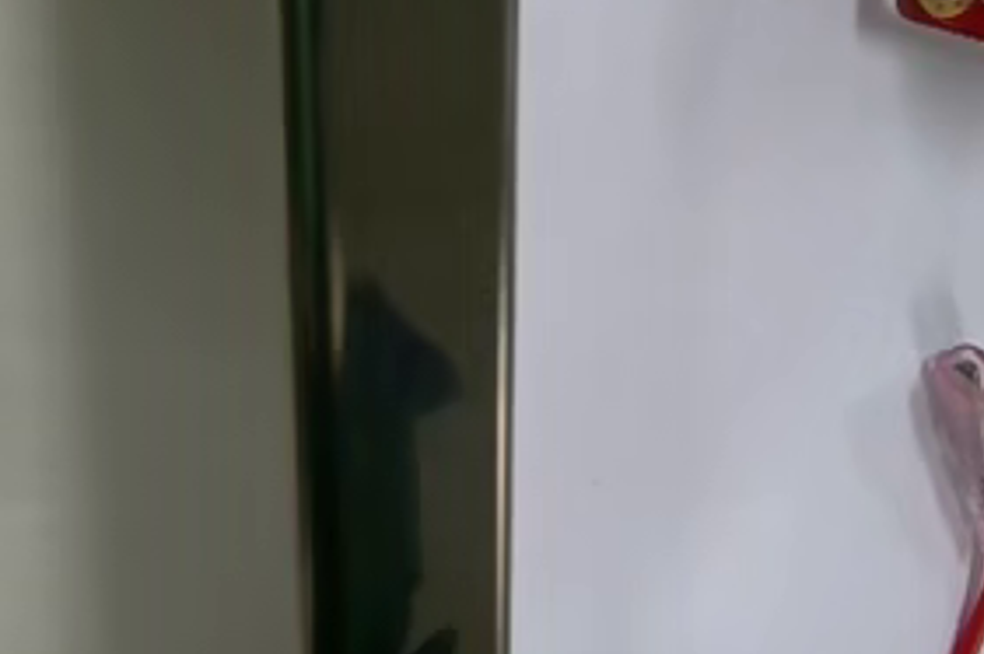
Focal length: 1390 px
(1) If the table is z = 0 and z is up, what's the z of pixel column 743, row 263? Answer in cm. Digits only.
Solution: 0.0
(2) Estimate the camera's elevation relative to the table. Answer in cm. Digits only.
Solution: 11.4
